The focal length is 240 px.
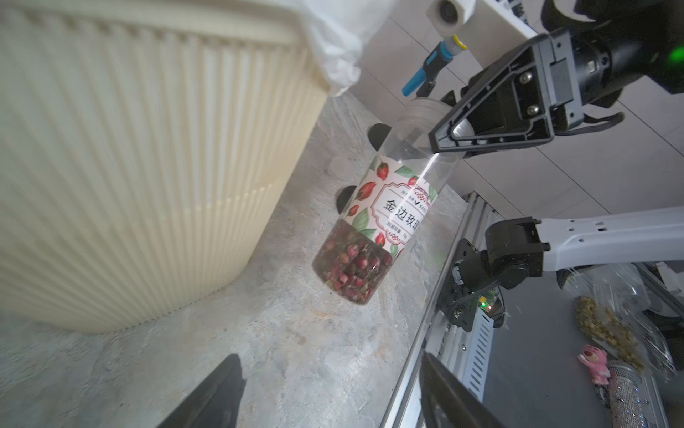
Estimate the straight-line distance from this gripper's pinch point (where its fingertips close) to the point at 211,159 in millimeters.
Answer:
94

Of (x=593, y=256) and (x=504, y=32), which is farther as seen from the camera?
(x=593, y=256)

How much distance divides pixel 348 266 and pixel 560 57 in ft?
0.696

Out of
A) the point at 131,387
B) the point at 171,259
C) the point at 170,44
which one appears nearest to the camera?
the point at 170,44

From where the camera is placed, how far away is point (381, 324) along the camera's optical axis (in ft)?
1.187

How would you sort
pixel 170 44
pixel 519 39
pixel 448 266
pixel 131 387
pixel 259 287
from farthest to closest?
pixel 448 266 > pixel 259 287 > pixel 131 387 > pixel 519 39 > pixel 170 44

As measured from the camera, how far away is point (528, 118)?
7.02 inches

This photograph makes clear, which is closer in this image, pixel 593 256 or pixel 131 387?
pixel 131 387

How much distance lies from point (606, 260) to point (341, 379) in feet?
1.272

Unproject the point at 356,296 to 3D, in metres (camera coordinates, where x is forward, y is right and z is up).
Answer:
(0.207, 0.021, -0.059)

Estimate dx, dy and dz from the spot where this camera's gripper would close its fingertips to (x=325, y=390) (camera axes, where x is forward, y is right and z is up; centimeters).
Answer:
(19.2, -0.8, -13.6)

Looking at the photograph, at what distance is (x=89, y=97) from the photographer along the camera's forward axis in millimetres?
64

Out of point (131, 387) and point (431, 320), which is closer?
point (131, 387)

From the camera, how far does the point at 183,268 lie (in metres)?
0.182

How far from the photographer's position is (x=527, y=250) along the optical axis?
0.350m

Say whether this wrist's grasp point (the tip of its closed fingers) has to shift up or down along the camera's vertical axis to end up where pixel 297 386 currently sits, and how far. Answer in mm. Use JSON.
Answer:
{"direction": "down", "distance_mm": 125}

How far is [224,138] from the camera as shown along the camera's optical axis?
9.9cm

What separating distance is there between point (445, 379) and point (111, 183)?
13.4 cm

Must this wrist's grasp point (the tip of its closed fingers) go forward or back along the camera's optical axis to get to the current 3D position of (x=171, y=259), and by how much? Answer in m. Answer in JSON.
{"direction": "forward", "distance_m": 0.064}

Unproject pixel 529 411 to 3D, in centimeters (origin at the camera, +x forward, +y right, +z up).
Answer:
(38.6, 32.1, -28.3)

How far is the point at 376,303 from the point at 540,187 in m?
0.548

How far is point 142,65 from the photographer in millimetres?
63

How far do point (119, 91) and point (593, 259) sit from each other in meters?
0.501

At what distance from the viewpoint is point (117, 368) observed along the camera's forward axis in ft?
0.736

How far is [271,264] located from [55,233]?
0.245 m

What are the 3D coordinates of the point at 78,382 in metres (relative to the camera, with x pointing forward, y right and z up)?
(0.211, -0.225, -0.131)

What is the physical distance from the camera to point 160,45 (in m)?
0.061
